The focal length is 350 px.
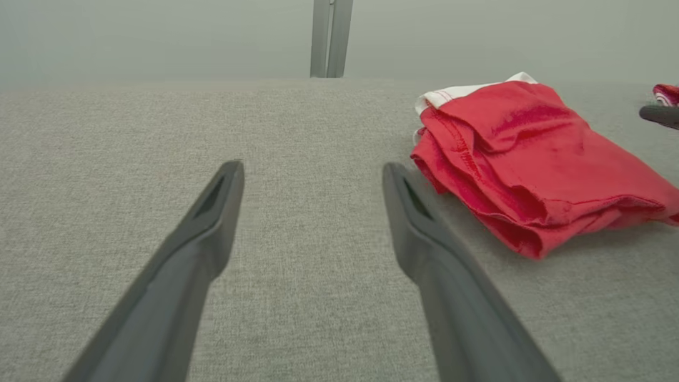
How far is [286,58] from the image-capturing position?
70.9 centimetres

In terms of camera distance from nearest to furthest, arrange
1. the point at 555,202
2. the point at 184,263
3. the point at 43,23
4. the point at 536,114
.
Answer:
1. the point at 184,263
2. the point at 555,202
3. the point at 536,114
4. the point at 43,23

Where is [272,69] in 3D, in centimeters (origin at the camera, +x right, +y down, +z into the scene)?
(-14.3, -26.3, 71.8)

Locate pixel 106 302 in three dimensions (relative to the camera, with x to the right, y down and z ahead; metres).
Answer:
(-0.126, 0.061, 0.181)

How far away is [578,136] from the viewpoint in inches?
10.60

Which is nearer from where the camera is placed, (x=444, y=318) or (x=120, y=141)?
(x=444, y=318)

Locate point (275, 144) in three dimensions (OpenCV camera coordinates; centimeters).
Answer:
(-5.6, -4.1, 29.8)

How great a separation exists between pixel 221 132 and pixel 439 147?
0.609 feet

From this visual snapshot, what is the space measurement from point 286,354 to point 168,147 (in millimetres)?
196

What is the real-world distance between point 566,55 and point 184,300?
1014 mm

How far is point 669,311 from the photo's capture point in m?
0.227

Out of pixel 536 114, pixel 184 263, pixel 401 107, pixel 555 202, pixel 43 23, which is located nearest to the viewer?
pixel 184 263

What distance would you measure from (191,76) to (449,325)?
75.5 centimetres

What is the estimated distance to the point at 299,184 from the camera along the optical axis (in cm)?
26.2

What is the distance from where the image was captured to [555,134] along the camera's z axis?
0.271 metres

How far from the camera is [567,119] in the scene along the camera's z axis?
286mm

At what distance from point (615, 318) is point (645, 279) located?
45 millimetres

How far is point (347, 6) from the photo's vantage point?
26.15 inches

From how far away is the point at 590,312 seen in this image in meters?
0.218

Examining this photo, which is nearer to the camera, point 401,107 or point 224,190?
point 224,190

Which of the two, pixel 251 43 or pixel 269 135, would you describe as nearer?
pixel 269 135

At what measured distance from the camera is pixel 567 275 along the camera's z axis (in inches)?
9.20

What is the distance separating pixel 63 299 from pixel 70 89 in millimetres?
301
